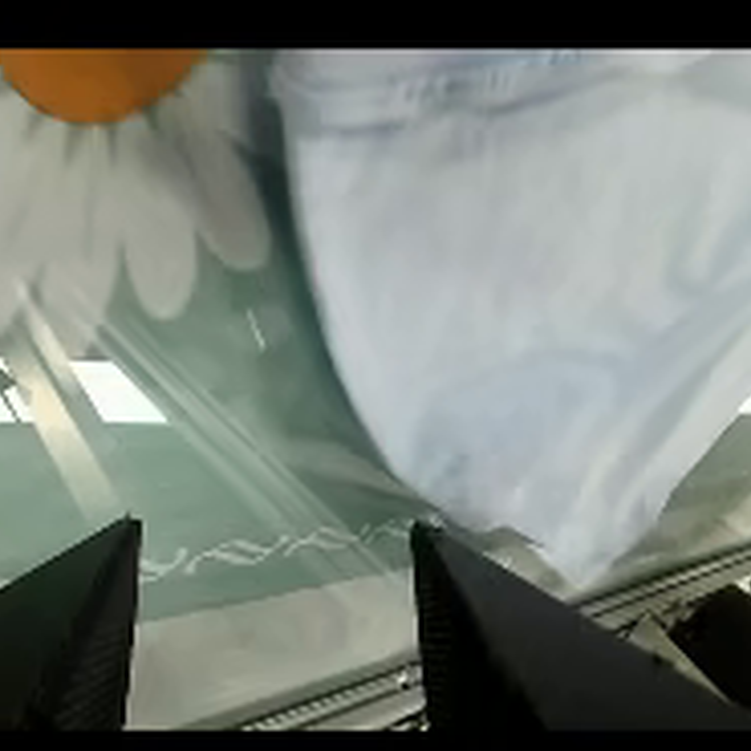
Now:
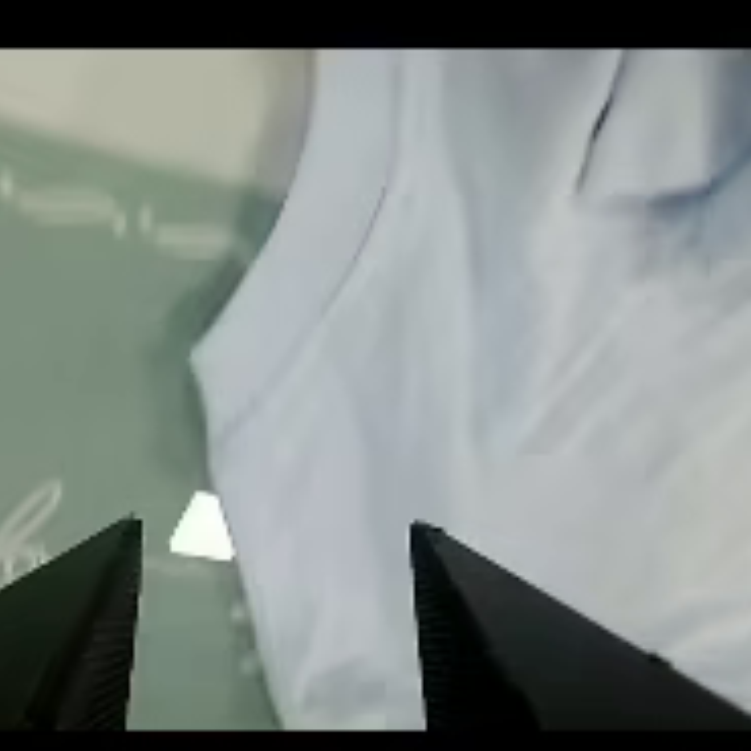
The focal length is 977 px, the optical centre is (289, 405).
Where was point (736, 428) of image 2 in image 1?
out of view
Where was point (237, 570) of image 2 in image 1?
out of view
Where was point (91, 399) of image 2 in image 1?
out of view
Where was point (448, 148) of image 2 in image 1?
out of view
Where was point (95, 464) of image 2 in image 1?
out of view
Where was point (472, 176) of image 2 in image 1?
out of view
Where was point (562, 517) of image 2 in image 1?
out of view
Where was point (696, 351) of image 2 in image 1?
out of view
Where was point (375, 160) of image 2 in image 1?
out of view
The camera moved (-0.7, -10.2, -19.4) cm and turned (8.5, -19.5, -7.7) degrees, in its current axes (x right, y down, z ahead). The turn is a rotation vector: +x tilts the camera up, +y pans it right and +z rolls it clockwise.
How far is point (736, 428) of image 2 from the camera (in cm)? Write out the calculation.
Match in image 1: out of view, so can't triangulate
Estimated depth ≈ 35.8 cm
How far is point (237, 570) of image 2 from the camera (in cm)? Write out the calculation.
Match in image 1: out of view, so can't triangulate
Estimated depth ≈ 31.3 cm
